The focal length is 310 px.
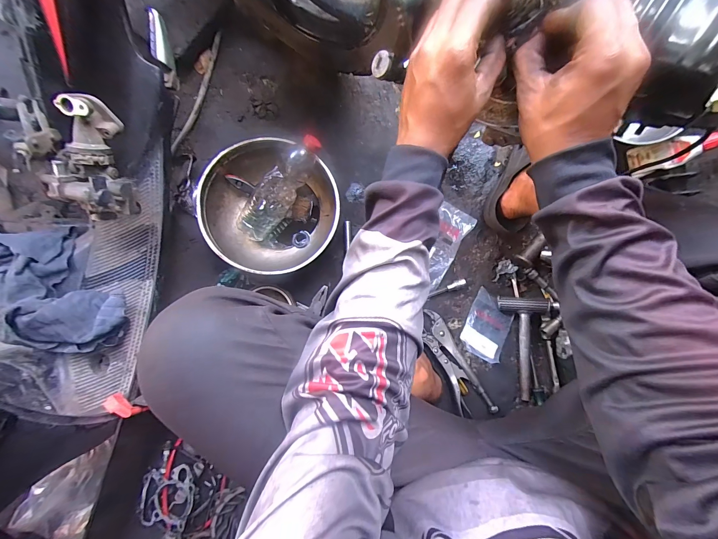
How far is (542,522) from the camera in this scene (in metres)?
0.23

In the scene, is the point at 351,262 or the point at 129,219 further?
the point at 129,219

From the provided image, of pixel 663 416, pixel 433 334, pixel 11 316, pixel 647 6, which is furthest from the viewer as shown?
pixel 433 334

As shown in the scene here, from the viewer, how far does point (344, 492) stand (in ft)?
0.69

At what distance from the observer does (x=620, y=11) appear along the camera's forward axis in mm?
219

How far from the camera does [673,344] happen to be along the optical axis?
222mm

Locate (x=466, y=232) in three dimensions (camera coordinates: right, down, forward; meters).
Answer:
(0.225, -0.078, 0.643)

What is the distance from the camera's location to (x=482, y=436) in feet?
1.34

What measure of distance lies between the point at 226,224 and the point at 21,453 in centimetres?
41.0

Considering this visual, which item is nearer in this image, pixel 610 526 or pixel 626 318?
pixel 626 318

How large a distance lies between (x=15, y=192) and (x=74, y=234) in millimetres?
196

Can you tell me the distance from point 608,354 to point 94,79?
662 mm

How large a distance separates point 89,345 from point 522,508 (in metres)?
0.62

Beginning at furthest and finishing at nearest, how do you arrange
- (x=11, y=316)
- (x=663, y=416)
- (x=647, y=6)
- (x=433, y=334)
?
(x=433, y=334) > (x=11, y=316) > (x=647, y=6) > (x=663, y=416)

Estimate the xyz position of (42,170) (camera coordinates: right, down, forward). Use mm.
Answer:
(-395, -124, 385)

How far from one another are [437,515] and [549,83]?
0.38 m

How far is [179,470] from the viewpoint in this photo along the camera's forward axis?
61.5 cm

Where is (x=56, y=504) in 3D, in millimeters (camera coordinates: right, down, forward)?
(-607, 470, 617)

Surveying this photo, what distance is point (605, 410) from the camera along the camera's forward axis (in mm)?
254

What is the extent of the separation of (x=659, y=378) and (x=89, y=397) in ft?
2.44

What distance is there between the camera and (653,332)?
22.6cm

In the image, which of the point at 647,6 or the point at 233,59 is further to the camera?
the point at 233,59

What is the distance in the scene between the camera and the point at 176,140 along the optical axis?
62.4 centimetres
